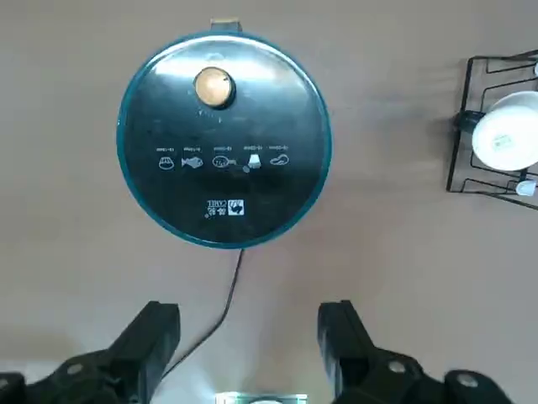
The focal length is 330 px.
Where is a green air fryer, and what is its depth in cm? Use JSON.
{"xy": [224, 138], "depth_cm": 31.1}
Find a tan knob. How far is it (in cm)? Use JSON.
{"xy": [213, 87], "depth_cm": 28.2}
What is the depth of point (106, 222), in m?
0.611
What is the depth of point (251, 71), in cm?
29.7
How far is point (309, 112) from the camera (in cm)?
30.7
